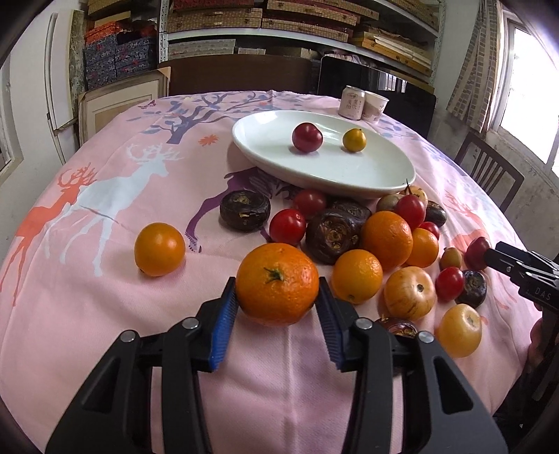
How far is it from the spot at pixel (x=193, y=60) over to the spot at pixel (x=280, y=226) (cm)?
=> About 126 cm.
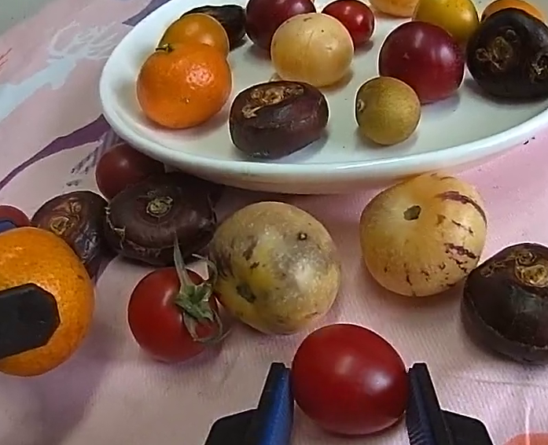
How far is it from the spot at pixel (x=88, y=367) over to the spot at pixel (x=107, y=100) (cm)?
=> About 12 cm.
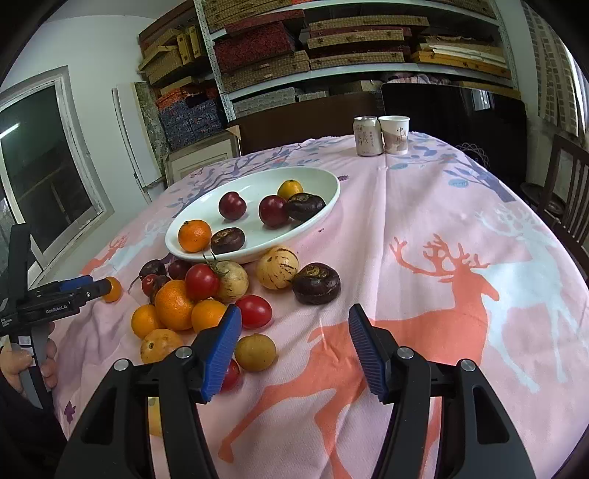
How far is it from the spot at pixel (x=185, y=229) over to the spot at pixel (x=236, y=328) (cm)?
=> About 20 cm.
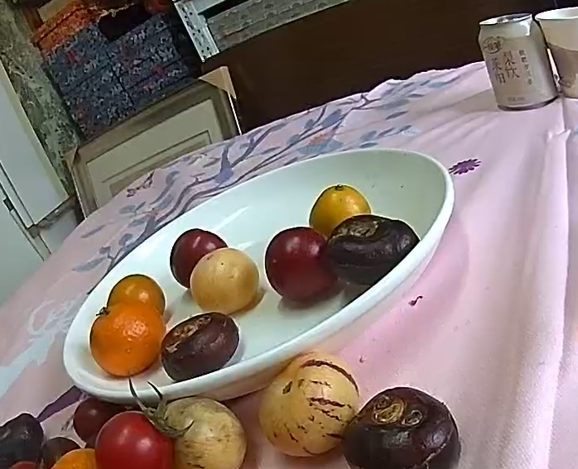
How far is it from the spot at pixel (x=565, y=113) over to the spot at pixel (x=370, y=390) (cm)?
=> About 33 cm.
